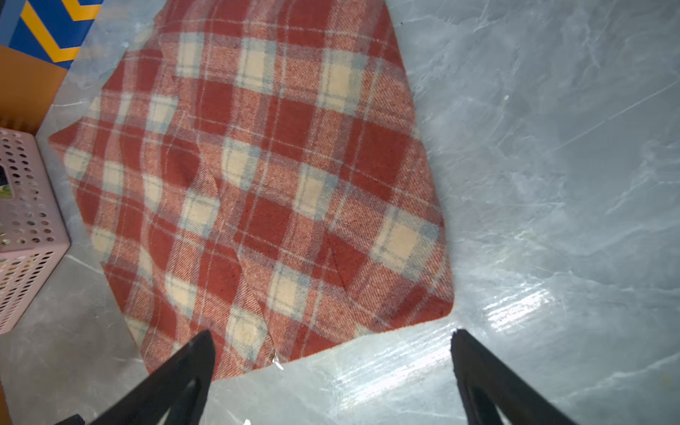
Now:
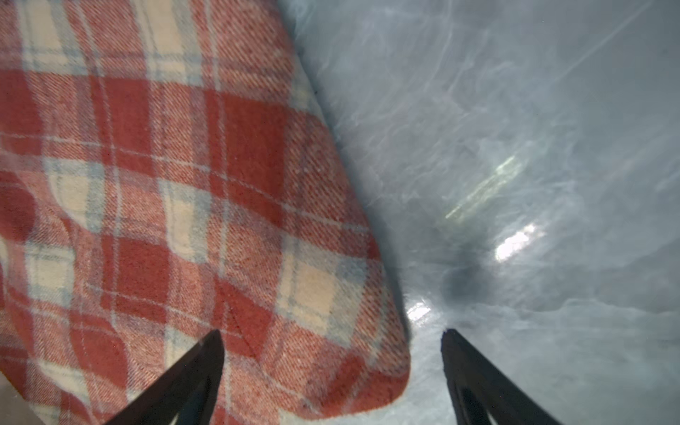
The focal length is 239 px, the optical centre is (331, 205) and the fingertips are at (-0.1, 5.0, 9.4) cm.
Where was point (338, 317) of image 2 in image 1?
[414, 260]
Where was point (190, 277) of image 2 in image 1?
[303, 230]
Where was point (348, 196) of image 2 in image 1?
[434, 189]
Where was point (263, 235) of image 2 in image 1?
[371, 206]
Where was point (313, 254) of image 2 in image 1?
[407, 218]
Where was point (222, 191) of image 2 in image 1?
[347, 177]
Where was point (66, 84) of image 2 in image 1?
[255, 97]
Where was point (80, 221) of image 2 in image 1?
[234, 181]
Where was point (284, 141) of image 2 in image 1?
[404, 153]
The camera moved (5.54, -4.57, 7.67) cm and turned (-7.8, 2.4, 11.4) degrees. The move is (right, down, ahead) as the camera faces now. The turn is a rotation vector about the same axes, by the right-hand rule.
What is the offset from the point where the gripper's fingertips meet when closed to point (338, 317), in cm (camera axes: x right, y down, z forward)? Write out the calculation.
Same point in image 1: (414, 260)
Lens distortion: small
Corrected for the turn = (414, 260) rotated by (7.8, -2.4, -11.4) degrees = (407, 210)
Shift in y = 210 − 317 = -107 px
Pixels from centre = 210 − 205 = 5 px
Depth = (focal length × move down − pixels from centre × move ahead) / shift = (239 × (-4.57) − 5 × 7.67) / (-107) = (-1092.23 − 38.35) / (-107) = -1130.58 / (-107) = 10.6 cm
Right of the camera ≈ 0.3 cm
Down from the camera ≈ 4.7 cm
From the fingertips = (right, down, depth) − fingertips = (0.3, 4.7, 10.6) − (-0.1, 5.0, 9.4) = (0.4, -0.3, 1.2) cm
If I closed now, would that point be between the fingertips? maybe
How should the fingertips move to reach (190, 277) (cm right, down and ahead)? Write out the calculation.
Same point in image 1: (303, 230)
Lens distortion: small
Corrected for the turn = (303, 230) rotated by (7.8, -2.4, -11.4) degrees = (295, 204)
Shift in x = 295 − 190 = 105 px
Pixels from centre = 295 − 331 = -36 px
Depth = (focal length × move right − pixels from centre × move ahead) / shift = (239 × 5.54 − (-36) × 7.67) / 105 = (1324.06 − (-276.12)) / 105 = 1600.18 / 105 = 15.2 cm
Right of the camera ≈ -9.0 cm
Down from the camera ≈ 4.3 cm
From the fingertips = (right, down, depth) − fingertips = (-9.0, 4.3, 15.2) − (-0.1, 5.0, 9.4) = (-8.9, -0.7, 5.8) cm
If I closed now, would that point be between the fingertips? no
